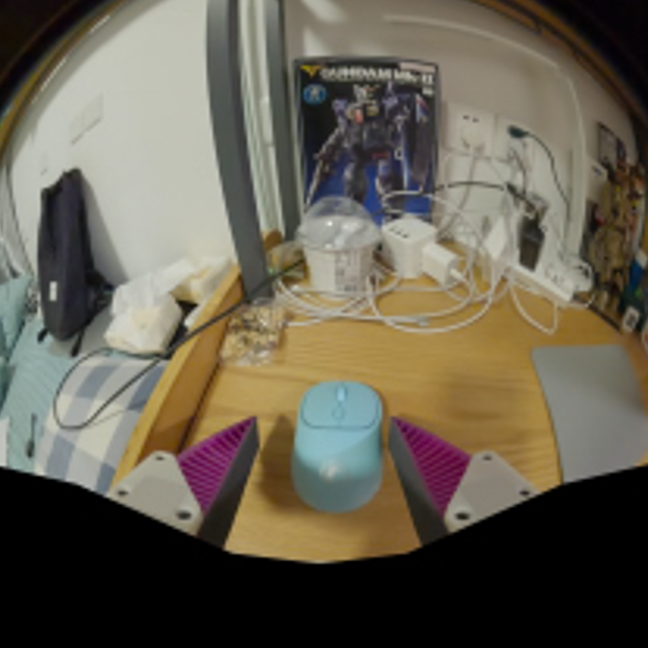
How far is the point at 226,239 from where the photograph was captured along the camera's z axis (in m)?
0.534

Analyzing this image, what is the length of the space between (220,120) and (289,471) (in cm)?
30.5

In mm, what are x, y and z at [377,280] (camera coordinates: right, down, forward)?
(68, -56, 344)

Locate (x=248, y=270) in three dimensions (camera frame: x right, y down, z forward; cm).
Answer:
(-8.6, -6.1, 30.1)

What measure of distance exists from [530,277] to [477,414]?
248 millimetres

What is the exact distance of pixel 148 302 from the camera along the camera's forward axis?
16.02 inches

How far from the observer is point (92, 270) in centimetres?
57.9

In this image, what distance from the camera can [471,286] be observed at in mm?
328

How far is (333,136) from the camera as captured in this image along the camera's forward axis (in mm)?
302

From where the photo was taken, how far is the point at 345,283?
1.013ft

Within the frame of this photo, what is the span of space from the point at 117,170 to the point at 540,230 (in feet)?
2.745

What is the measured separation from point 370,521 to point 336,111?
0.434 metres

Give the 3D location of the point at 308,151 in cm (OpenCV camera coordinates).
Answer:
(-2.1, -23.6, 32.3)

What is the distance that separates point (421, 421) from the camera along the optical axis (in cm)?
21.1

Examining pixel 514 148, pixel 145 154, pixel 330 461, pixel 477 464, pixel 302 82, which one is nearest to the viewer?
pixel 477 464

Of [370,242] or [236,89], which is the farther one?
[370,242]

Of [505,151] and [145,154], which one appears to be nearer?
[505,151]

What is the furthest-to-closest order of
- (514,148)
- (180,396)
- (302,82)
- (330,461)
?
1. (514,148)
2. (302,82)
3. (180,396)
4. (330,461)

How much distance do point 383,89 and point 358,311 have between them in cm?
29.3

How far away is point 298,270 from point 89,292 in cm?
64.5

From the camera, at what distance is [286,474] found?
18.6cm

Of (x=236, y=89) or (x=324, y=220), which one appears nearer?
(x=236, y=89)

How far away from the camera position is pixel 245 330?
0.281 m
